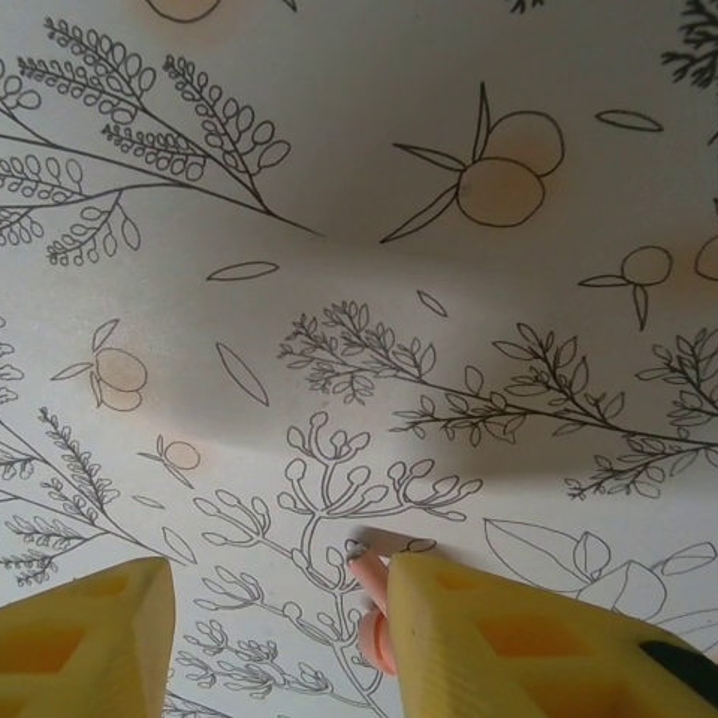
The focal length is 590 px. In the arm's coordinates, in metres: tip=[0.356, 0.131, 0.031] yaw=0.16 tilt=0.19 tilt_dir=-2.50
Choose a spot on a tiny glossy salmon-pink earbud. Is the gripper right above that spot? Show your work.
Tiny glossy salmon-pink earbud: at (367, 567)
Spot straight below the gripper: (296, 494)
Offset right in the picture ≈ 0.014 m
Offset up in the picture ≈ -0.014 m
Picture right, in the arm's axes = (cos(yaw), sin(yaw)) = (cos(0.16), sin(0.16)) = (0.987, 0.159)
Picture up, in the arm's axes = (-sin(yaw), cos(yaw)) = (-0.159, 0.987)
Move = offset right × picture right + offset up × picture up = 0.014 × (0.987, 0.159) + (-0.014) × (-0.159, 0.987) = (0.016, -0.012) m
New position = tip + move = (0.356, 0.131) + (0.016, -0.012) = (0.372, 0.119) m
Length of the move = √(0.016² + (-0.012)²) = 0.02000 m
Lined up (within 0.02 m)? 0.02000 ≥ 0.02, so no
